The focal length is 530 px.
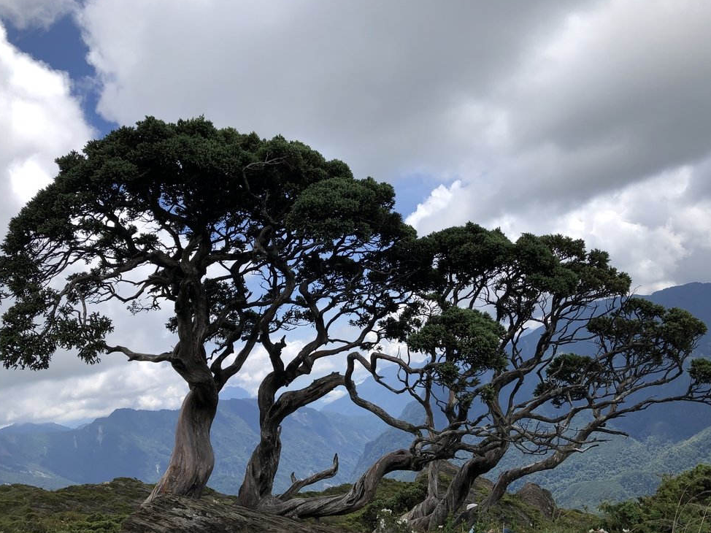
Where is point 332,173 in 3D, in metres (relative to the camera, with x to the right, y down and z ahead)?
(-0.98, -3.95, 22.68)

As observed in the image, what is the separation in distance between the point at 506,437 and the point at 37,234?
1866cm

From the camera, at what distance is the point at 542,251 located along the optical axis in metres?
22.3

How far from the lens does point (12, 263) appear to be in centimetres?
1870

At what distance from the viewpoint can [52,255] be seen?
19.9m

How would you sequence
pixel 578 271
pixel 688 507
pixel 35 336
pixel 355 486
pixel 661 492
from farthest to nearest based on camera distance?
pixel 578 271 → pixel 355 486 → pixel 35 336 → pixel 661 492 → pixel 688 507

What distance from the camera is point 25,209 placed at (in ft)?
63.9

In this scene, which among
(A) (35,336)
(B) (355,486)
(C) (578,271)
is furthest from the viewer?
(C) (578,271)

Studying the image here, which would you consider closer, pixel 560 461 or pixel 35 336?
pixel 35 336

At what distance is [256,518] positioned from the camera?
675 inches

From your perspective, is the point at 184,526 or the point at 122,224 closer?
the point at 184,526

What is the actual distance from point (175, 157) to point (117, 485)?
102 feet

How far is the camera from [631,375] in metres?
27.2

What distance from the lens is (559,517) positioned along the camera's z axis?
9106 mm

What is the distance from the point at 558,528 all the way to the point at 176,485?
48.7 feet

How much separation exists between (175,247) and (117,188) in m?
3.74

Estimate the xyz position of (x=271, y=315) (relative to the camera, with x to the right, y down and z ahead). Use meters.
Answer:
(-3.41, 2.01, 21.72)

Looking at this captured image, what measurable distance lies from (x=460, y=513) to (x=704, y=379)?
46.0 ft

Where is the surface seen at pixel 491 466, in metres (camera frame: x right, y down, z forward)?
(5.94, 8.72, 23.22)

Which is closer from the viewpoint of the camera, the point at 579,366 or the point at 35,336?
the point at 35,336

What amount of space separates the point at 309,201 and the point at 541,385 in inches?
671

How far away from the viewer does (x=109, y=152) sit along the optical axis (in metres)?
19.4

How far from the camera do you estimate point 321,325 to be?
23.6 meters
